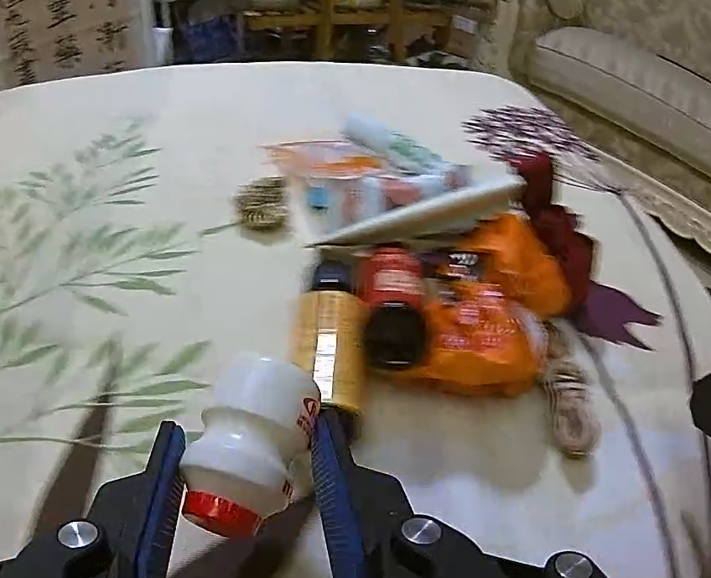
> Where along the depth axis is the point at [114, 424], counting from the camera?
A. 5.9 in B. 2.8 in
A. 5.9 in
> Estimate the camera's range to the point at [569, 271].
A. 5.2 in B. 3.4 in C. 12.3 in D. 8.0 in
D. 8.0 in
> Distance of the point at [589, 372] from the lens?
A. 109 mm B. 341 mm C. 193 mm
C. 193 mm
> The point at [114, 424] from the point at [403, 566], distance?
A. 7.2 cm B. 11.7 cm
B. 11.7 cm
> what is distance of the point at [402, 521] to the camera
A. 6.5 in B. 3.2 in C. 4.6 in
B. 3.2 in
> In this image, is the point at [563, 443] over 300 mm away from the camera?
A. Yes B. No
B. No
